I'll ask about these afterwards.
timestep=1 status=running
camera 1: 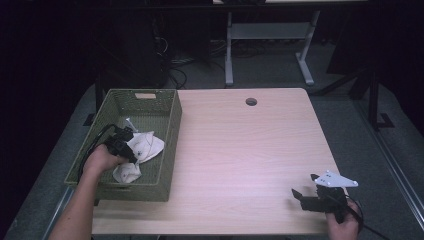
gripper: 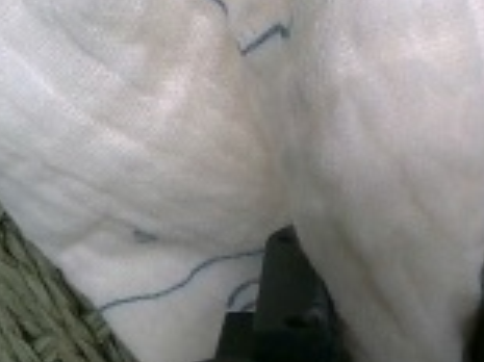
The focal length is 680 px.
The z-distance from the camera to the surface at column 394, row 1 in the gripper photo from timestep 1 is 0.08 meters.
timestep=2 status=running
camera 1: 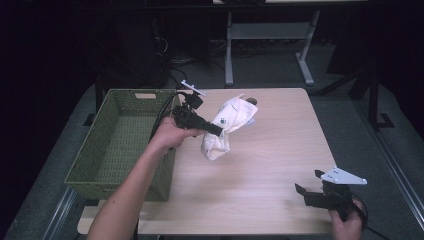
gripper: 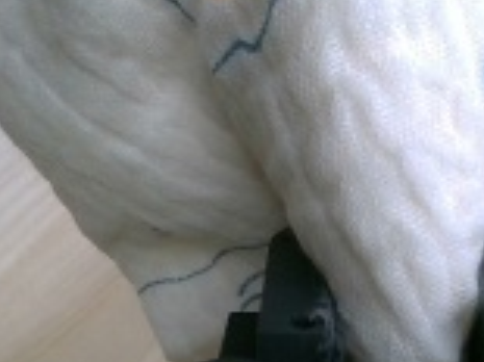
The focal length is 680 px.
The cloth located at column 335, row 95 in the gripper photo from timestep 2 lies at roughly 0.08 meters from the camera.
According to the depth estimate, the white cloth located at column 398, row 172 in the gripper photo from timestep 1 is 0.08 meters from the camera.
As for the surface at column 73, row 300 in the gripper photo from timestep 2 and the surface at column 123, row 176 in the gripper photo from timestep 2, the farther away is the surface at column 73, row 300 in the gripper photo from timestep 2.
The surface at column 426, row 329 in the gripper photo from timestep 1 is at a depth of 0.08 meters.
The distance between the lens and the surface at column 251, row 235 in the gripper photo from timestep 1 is 0.10 meters.
